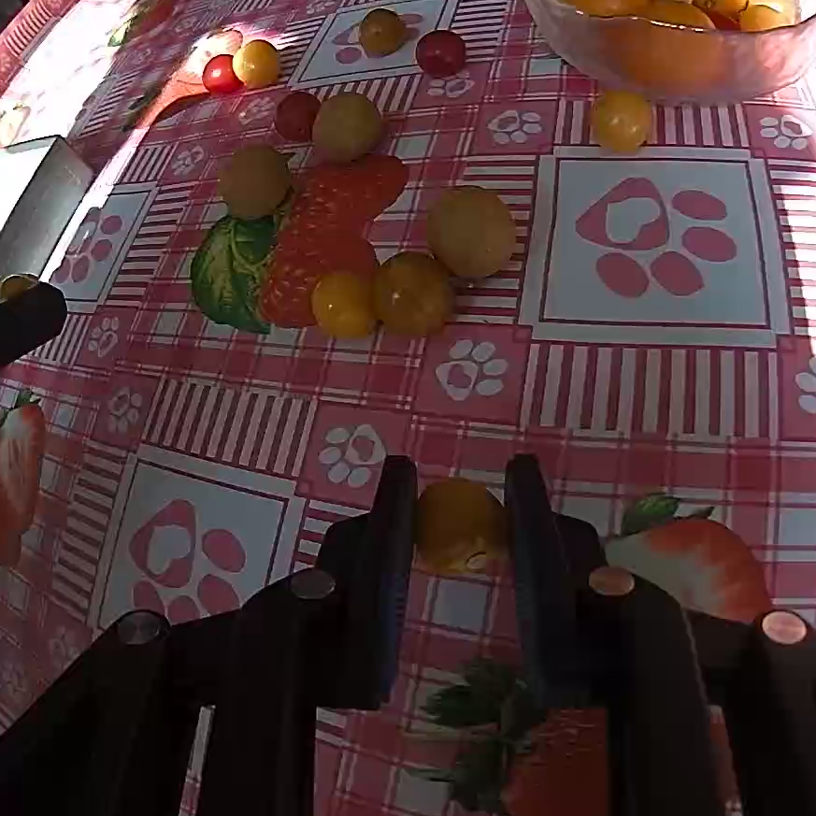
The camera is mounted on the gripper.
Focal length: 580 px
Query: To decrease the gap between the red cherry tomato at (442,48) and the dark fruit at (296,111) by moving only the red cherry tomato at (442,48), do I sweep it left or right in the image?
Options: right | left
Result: left
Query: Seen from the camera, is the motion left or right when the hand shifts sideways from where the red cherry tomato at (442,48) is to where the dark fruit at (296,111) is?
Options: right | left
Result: left
